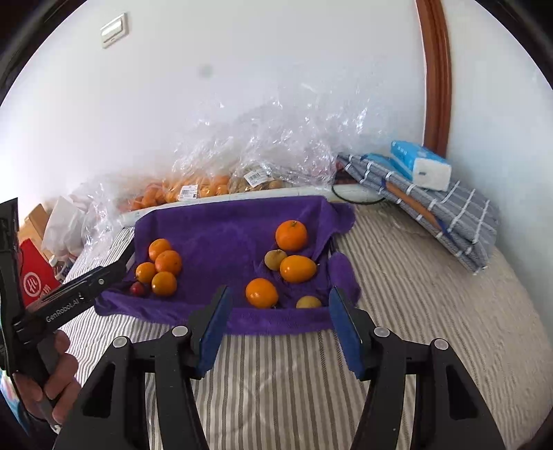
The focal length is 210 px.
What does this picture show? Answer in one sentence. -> Black gripper fingers reach over a striped surface where round fruits lie on a cloth, with clear bags and a folded checked cloth behind.
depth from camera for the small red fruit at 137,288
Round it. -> 24 cm
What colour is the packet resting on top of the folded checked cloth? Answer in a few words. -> Blue and white
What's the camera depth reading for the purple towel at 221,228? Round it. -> 35 cm
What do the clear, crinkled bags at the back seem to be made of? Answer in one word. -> Plastic
